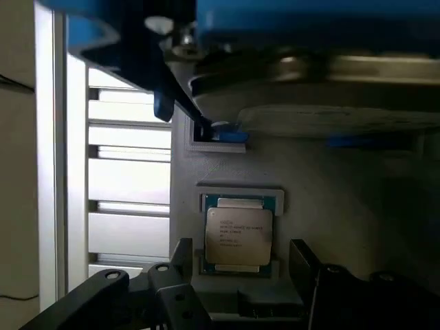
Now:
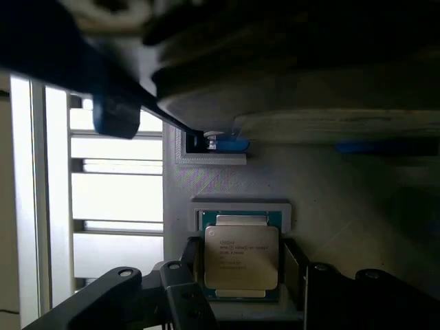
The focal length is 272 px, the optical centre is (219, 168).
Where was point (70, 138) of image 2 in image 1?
[88, 127]
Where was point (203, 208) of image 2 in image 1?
[206, 192]
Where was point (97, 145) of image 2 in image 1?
[111, 133]
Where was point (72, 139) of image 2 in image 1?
[90, 127]
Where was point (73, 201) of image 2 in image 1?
[89, 183]
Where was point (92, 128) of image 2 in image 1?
[109, 118]
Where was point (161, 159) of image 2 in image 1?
[169, 148]
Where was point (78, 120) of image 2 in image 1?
[95, 111]
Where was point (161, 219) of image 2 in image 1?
[168, 202]
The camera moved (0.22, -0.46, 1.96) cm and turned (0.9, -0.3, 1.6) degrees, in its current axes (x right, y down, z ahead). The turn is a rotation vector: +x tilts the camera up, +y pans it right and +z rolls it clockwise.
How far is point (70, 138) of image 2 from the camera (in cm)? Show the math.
Match in image 1: (88, 127)
Lens distortion: small
Corrected for the turn = (88, 127) rotated by (-0.9, 0.3, -1.6) degrees = (89, 135)
Disparity in x = 89 - 70 = 19 px
Pixels from centre = 89 - 219 = -130 px
Depth = (focal length * move right - pixels from centre * move ahead) / disparity = (272 * 0.22 - (-130) * 1.96) / 19 = (59.84 - (-254.8)) / 19 = 314.64 / 19 = 16.6 cm
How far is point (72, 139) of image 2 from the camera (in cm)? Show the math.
Match in image 1: (90, 127)
Lens distortion: small
Corrected for the turn = (90, 127) rotated by (-0.9, 0.3, -1.6) degrees = (91, 135)
Disparity in x = 91 - 72 = 19 px
Pixels from centre = 91 - 219 = -128 px
Depth = (focal length * move right - pixels from centre * move ahead) / disparity = (272 * 0.22 - (-128) * 1.96) / 19 = (59.84 - (-250.88)) / 19 = 310.72 / 19 = 16.4 cm
